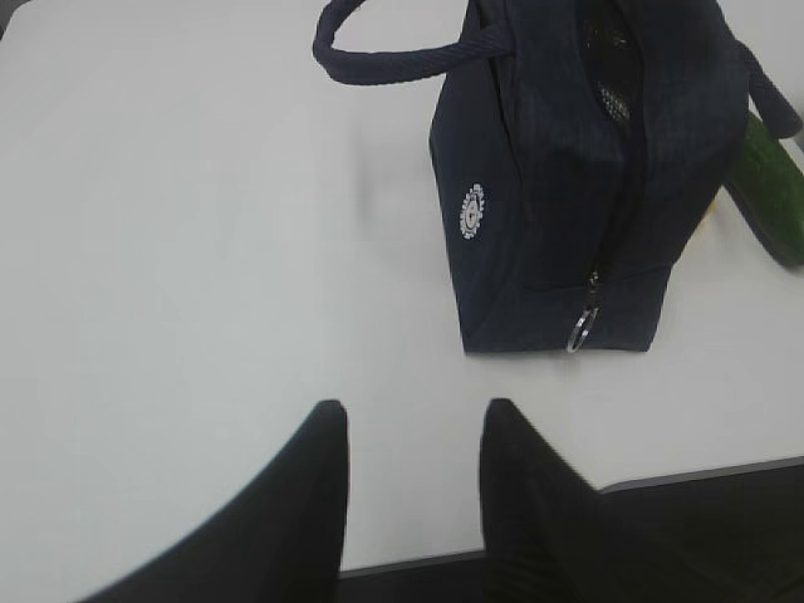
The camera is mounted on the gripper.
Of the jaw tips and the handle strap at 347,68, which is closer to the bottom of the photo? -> the jaw tips
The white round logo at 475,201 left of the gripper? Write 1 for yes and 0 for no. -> 0
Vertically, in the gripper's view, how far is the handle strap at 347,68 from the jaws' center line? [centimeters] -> 6.0 up
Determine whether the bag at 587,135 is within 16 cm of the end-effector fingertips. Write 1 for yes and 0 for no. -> 0
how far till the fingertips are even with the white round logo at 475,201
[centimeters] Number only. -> 27.7
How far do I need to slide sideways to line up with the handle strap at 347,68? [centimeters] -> 3.3 left
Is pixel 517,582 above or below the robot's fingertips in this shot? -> below
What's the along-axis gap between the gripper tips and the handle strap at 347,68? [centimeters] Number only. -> 25.1
